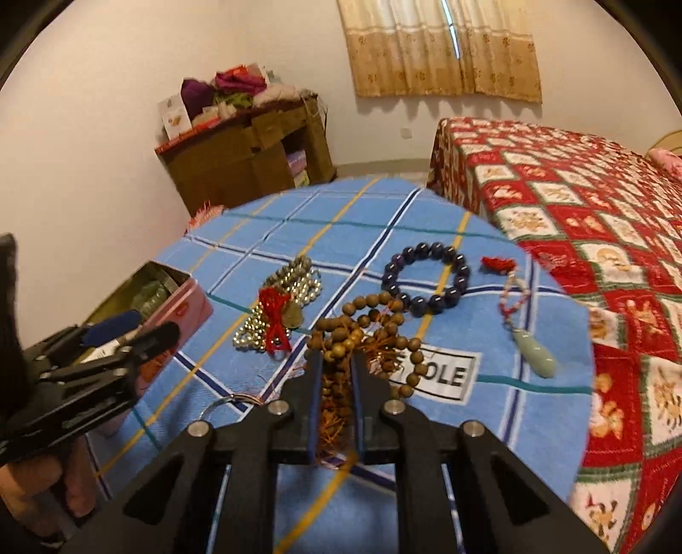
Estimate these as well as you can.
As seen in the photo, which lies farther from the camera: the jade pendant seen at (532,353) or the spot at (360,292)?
spot at (360,292)
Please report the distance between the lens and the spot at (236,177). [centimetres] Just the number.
114.1
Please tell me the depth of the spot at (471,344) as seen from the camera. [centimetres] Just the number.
15.8
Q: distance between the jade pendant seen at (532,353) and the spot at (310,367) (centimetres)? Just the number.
14.1
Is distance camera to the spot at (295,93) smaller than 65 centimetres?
no
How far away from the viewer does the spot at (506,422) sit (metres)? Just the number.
0.110
